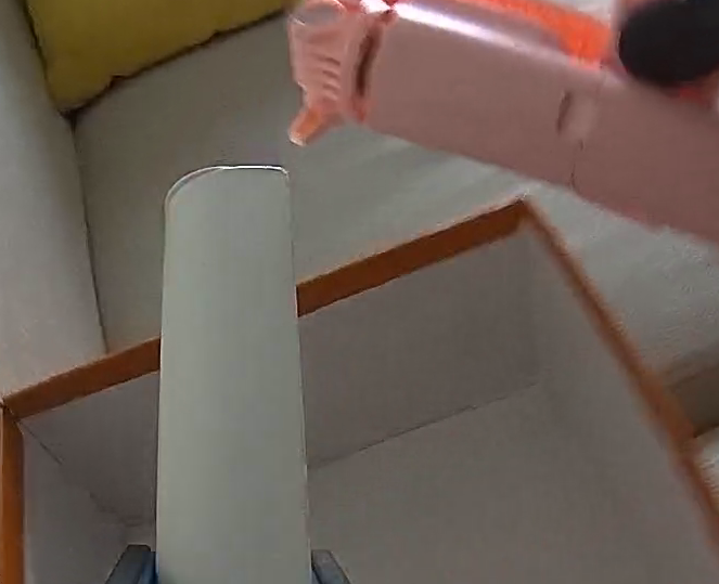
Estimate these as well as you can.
Operator: Can you measure the long grey-white flat box at pixel (226, 452) to the point at (703, 335)?
Robot: Roughly 316 millimeters
Operator: Farther one, the point at (499, 490) or the long grey-white flat box at pixel (226, 452)?
Robot: The point at (499, 490)
Operator: Of the point at (384, 470) and the point at (48, 249), which sits deeper in the scene?
Robot: The point at (48, 249)
Operator: I'd like to know which is nearer the camera: the point at (372, 571) or the point at (703, 335).
Robot: The point at (372, 571)
Operator: Length of the straight line joining the point at (499, 490) and the point at (201, 396)?
Robot: Roughly 214 millimeters
Operator: I want to know how far the point at (253, 391) is from the camera.
Robot: Roughly 139 millimeters
Operator: Can you tell how far the point at (201, 396) is from the camera?
Robot: Roughly 137 millimeters
